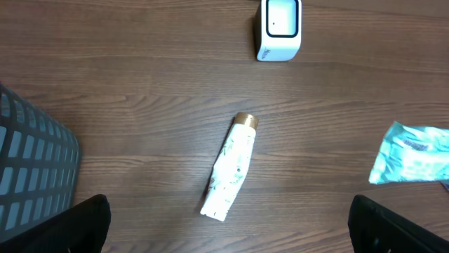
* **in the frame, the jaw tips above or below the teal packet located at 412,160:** Below.
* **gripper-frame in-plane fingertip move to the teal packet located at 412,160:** Right 20.8 cm; down 7.1 cm.
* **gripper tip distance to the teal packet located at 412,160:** 26.0 cm.
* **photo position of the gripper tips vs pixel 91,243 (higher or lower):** Higher.
